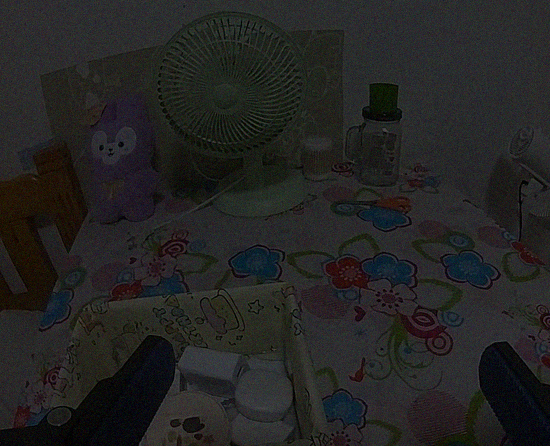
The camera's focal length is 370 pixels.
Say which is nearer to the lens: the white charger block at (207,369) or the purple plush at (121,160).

The white charger block

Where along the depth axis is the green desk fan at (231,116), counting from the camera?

481 millimetres

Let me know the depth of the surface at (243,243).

547 millimetres

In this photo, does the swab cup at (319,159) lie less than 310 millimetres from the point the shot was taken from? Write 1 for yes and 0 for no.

0

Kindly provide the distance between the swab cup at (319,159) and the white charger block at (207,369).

488 millimetres

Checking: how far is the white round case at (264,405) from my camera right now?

260 millimetres

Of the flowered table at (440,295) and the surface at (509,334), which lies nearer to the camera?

The surface at (509,334)

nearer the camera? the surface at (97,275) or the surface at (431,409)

The surface at (431,409)

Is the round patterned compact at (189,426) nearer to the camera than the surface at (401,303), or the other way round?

The round patterned compact at (189,426)

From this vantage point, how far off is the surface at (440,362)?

325 millimetres

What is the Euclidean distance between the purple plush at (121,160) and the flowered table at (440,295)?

538 millimetres

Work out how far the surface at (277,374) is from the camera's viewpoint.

290 millimetres

